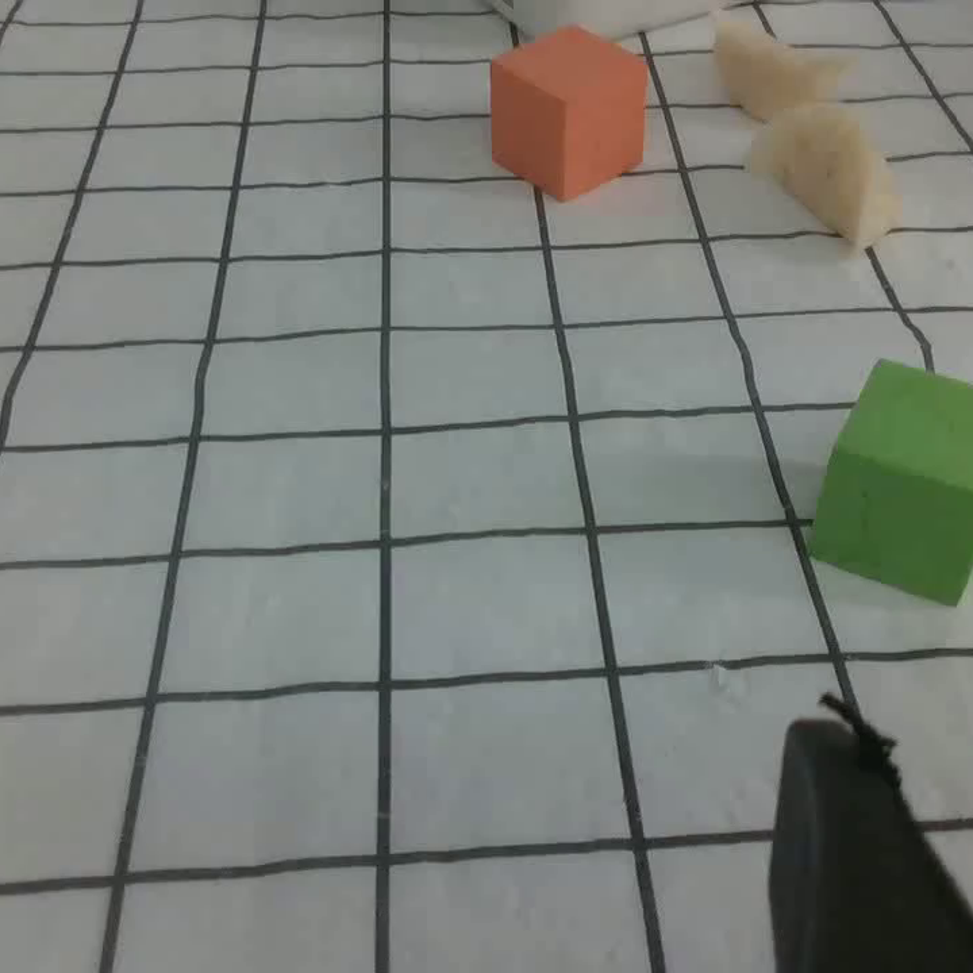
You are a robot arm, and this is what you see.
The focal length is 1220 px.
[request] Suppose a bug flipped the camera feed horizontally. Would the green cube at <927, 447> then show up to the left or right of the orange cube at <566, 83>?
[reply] left
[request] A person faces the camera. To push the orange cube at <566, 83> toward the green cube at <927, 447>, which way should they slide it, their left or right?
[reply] left
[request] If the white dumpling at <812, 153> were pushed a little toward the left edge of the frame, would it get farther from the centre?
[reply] no
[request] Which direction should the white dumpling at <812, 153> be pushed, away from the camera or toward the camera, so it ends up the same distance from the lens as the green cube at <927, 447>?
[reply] toward the camera
